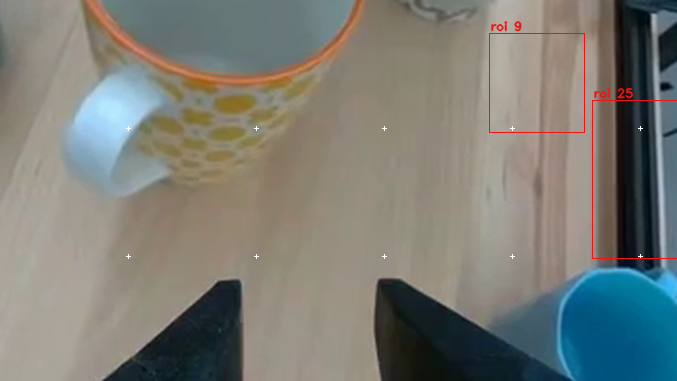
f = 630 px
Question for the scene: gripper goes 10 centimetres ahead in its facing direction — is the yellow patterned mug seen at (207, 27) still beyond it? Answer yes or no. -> Yes.
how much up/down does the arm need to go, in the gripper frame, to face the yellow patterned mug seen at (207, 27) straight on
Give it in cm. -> I'd say 2.9 centimetres up.
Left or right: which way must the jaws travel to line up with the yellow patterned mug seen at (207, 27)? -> Left, as far as I can tell.
